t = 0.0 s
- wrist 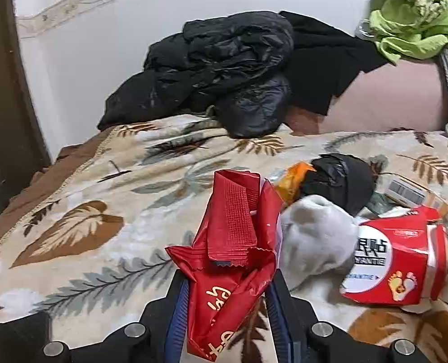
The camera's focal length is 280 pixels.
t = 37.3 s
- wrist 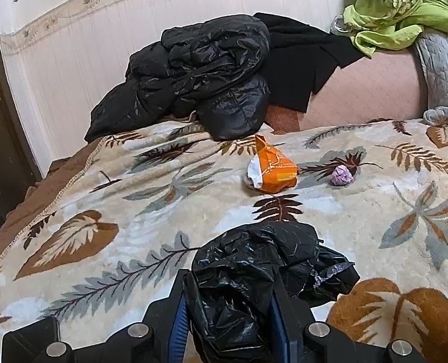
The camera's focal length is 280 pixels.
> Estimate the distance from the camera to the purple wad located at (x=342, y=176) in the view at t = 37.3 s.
Roughly 35.4 cm from the viewpoint.
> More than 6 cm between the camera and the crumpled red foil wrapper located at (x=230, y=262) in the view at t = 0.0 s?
yes
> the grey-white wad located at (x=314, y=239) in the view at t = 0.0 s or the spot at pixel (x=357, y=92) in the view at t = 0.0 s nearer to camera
the grey-white wad located at (x=314, y=239) in the view at t = 0.0 s
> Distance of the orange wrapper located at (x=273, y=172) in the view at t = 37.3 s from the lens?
The depth is 35.6 cm.
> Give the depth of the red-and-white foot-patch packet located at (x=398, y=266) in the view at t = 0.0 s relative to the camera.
17.1 cm.
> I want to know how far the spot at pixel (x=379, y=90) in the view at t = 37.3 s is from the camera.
I'd say 61.9 cm.
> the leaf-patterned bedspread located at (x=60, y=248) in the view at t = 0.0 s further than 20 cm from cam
yes
